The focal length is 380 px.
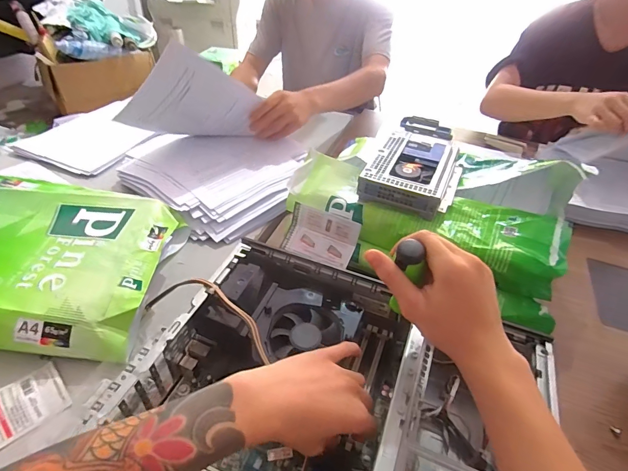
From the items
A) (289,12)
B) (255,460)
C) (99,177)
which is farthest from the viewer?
(289,12)

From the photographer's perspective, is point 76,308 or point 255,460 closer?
point 255,460

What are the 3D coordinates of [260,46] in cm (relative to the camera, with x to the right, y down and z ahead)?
(-15.9, -56.5, 113.7)

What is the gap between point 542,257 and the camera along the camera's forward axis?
18.40 inches

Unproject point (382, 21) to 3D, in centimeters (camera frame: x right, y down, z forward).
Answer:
(18.5, -58.1, 104.4)

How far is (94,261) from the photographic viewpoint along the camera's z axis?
1.580ft

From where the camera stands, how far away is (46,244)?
505 millimetres

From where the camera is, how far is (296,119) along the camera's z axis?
0.780 meters

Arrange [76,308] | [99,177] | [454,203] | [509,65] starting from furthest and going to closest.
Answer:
[509,65]
[99,177]
[454,203]
[76,308]

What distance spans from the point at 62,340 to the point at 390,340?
0.385 meters

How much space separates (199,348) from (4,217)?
38.0cm

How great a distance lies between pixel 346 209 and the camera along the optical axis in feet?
1.809

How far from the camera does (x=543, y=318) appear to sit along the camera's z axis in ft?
1.564

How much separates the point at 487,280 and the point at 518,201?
12.36 inches

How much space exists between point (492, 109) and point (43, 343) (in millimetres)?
1046

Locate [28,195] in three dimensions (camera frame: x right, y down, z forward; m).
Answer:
(-0.446, -0.063, 0.582)

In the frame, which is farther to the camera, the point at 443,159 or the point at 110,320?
the point at 443,159

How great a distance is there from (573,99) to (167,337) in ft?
2.911

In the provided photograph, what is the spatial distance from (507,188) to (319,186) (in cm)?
28.0

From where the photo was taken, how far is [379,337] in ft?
1.561

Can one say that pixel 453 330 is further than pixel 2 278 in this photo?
No

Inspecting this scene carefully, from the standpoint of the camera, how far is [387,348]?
1.540 ft

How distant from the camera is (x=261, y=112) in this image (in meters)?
0.736
